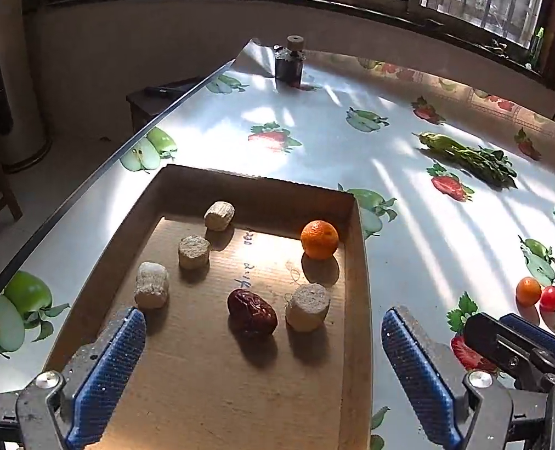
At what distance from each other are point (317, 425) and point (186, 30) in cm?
146.5

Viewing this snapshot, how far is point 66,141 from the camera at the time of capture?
1713 mm

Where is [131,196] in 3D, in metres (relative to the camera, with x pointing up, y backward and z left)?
(0.030, -0.338, 0.157)

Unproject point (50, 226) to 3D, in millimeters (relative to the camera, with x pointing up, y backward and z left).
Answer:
(-3, -271, 218)

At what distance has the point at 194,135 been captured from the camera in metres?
0.449

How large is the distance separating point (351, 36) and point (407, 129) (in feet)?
2.610

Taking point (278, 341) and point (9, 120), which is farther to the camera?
point (9, 120)

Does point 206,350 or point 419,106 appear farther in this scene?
point 419,106

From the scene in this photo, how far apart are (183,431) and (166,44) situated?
1496 millimetres

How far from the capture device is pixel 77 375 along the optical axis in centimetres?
7.1

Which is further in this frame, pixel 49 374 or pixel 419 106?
pixel 419 106

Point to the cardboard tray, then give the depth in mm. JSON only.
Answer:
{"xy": [356, 340], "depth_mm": 236}

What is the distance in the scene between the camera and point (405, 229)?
1.185ft

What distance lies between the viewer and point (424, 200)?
0.404 m

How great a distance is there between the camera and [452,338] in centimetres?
26.4

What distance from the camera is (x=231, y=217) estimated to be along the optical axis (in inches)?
12.63

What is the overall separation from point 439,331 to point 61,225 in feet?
1.188

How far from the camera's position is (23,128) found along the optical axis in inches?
54.89
